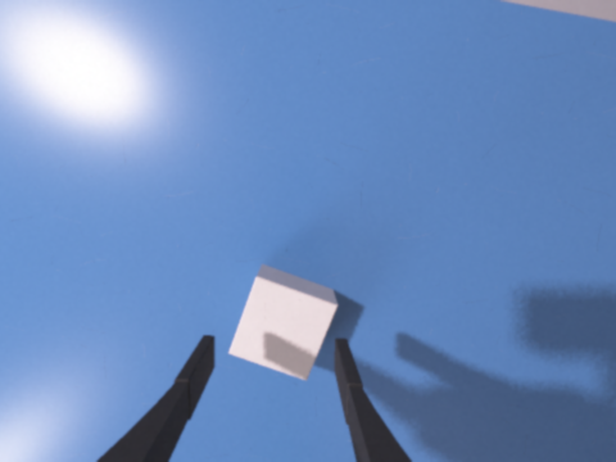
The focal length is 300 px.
How far ahead, along the approach direction, is the block from the gripper fingers in centimeters? Tell me briefly. The block: 3.7 centimetres.
How far ahead, along the approach direction, is the spot at pixel (363, 268) from the gripper fingers in centimeters? Tell me briefly. The spot at pixel (363, 268): 6.7 centimetres.
How far ahead, along the approach direction, is the spot at pixel (19, 148) from the gripper fingers in centimeters? Tell me briefly. The spot at pixel (19, 148): 6.6 centimetres.
How far ahead, along the approach direction, is the spot at pixel (14, 49) from the gripper fingers in centimeters? Tell me briefly. The spot at pixel (14, 49): 6.3 centimetres.
In image space from the wrist cam, does the gripper go up or down toward the spot at pixel (14, 49)? Tell me briefly. I'd say up.
Where is the block left-right relative to the gripper fingers, and how far in centimeters? Tell me briefly. 0.4 centimetres to the right.
If the end effector should aim straight at the spot at pixel (363, 268), what in-plane move is needed in centimeters? Use a full sentence. Move 6.3 centimetres to the right and 3.1 centimetres up to align with the spot at pixel (363, 268).
